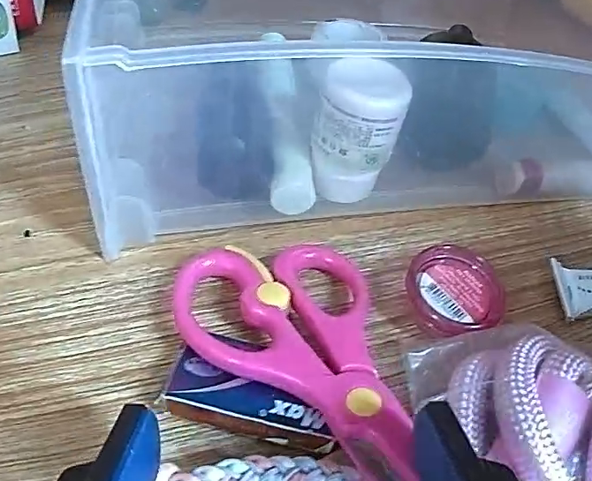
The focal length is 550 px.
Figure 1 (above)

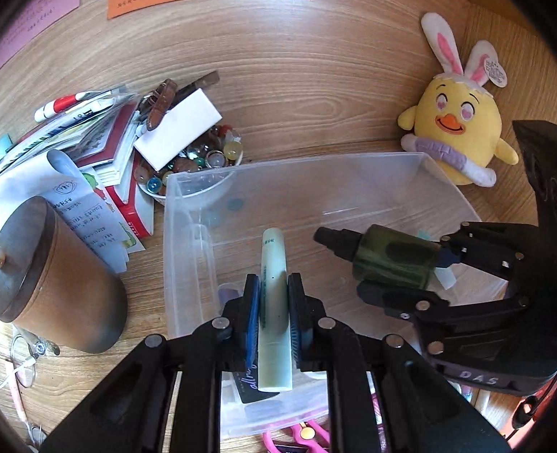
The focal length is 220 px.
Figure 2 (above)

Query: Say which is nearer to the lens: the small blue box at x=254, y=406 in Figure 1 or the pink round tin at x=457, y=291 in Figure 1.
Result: The small blue box.
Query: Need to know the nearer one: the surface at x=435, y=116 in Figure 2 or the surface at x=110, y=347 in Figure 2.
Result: The surface at x=110, y=347 in Figure 2.
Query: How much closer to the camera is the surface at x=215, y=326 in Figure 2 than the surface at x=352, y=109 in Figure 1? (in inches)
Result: 3.2 inches.
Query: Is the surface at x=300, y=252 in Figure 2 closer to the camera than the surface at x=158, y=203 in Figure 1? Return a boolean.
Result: False
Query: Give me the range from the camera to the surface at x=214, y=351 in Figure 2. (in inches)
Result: 2.5 inches.
